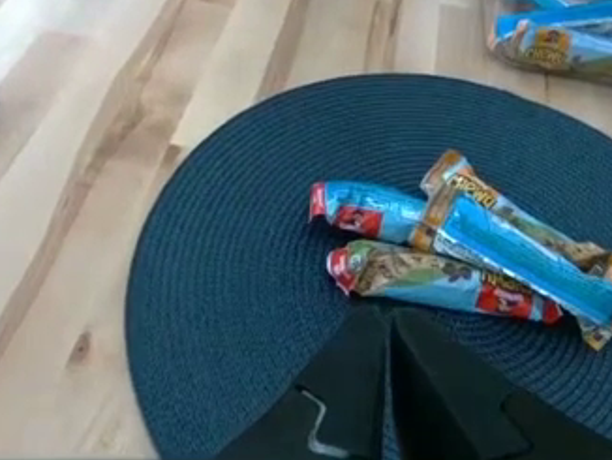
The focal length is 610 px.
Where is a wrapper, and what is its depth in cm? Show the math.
Position in the image: (376, 269)
Edge pixels: (327, 262), (540, 295)
Size in pixels = sqrt((540 - 327)**2 + (295 - 262)**2) = 216 px
Physical size ~ 12.0 cm
Depth = focal length * physical size / size in pixels = 610 * 12.0 / 216 = 33.9 cm
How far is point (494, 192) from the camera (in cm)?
37.3
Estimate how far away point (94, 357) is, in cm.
30.9
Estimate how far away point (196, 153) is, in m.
0.40
